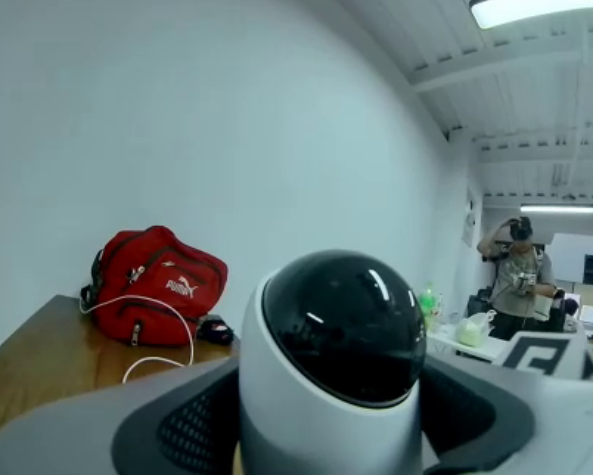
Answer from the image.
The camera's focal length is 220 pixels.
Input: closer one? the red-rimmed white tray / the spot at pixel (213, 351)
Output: I can't tell, because I don't see any red-rimmed white tray.
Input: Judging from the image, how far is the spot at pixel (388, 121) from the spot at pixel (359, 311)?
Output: 186.7 centimetres
